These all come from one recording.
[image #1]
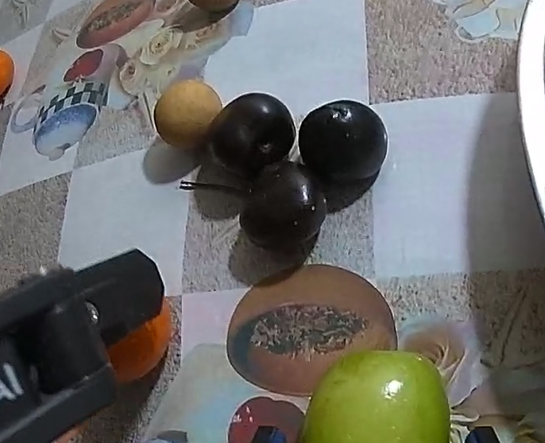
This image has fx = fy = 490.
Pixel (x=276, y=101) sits 155 millimetres from the camera.
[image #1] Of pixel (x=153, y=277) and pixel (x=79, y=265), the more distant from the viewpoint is pixel (x=79, y=265).
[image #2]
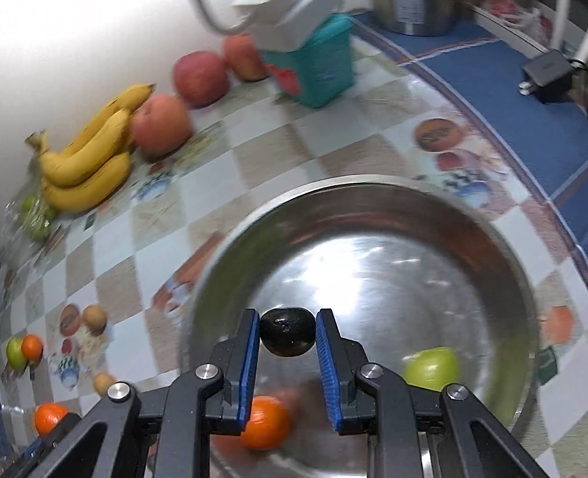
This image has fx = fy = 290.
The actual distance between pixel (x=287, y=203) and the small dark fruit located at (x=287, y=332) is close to 102 millimetres.
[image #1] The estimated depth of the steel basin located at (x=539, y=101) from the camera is 108 millimetres.
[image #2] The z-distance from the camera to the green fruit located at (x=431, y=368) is 133 millimetres.
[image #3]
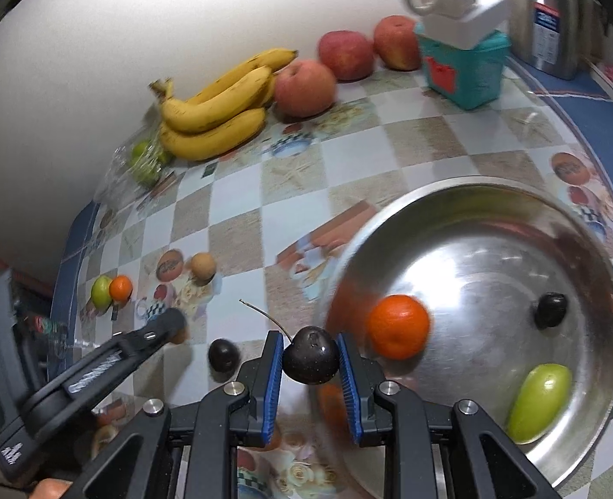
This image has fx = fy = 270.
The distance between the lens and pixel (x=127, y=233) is 348 millimetres.
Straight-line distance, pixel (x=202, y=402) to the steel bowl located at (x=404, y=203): 159 millimetres.
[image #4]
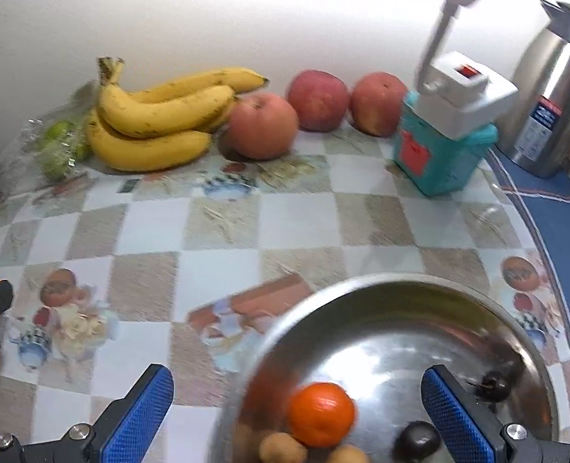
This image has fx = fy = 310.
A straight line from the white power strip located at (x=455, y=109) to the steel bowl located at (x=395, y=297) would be 150 millimetres long.
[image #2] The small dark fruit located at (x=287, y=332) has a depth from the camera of 122 millimetres.
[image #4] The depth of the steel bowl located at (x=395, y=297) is 194 millimetres.
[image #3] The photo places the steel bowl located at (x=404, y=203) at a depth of 166 millimetres.
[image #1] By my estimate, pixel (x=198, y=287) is 163 millimetres from the camera.
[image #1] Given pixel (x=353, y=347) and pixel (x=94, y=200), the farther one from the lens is pixel (x=94, y=200).
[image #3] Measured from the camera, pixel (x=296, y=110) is 270 millimetres away.
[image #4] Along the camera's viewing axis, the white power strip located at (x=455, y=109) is 192 millimetres out.
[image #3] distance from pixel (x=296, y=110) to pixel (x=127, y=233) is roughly 308 millimetres
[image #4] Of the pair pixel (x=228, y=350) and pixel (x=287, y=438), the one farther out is pixel (x=228, y=350).
